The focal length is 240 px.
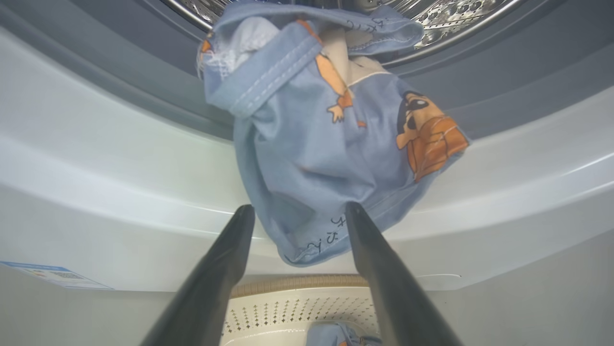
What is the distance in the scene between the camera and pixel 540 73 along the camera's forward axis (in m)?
0.098

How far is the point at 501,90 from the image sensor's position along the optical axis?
10.6 centimetres

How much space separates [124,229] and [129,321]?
9.04 inches

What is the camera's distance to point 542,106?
97mm

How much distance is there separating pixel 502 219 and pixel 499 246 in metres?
0.059

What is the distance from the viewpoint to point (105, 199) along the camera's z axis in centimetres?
12.2

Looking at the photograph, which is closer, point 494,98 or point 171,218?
point 494,98

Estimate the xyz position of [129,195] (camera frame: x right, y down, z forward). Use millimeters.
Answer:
(-95, 14, 126)

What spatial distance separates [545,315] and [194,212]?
0.561 meters

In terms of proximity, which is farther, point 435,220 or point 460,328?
point 460,328

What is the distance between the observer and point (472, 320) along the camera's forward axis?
351mm

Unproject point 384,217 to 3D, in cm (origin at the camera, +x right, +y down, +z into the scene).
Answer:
(3.9, 2.4, 11.9)

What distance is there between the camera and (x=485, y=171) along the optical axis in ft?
0.422

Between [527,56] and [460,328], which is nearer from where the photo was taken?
[527,56]

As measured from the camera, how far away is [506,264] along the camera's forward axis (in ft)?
0.782

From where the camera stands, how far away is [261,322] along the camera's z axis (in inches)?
10.36

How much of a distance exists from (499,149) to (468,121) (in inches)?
1.03
